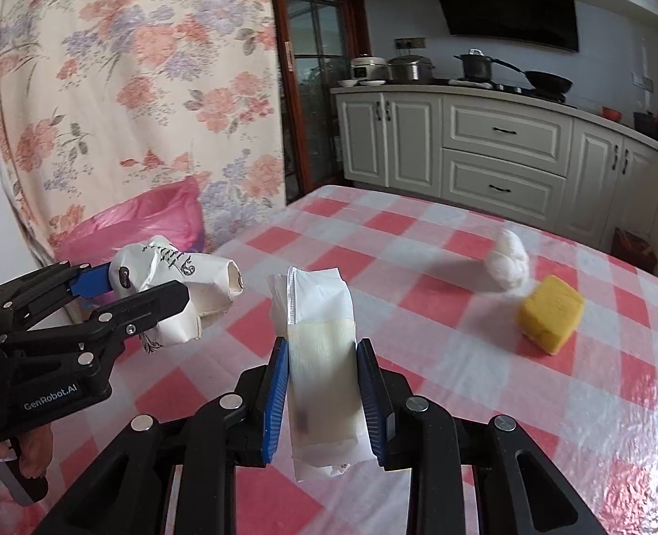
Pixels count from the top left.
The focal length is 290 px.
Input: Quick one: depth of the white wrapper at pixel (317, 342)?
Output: 11.7 centimeters
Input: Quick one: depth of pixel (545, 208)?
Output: 122.4 centimeters
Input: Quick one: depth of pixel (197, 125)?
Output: 55.3 centimeters
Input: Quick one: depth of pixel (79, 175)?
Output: 39.7 centimeters
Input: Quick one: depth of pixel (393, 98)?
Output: 153.6 centimeters
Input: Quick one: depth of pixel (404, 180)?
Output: 180.1 centimeters
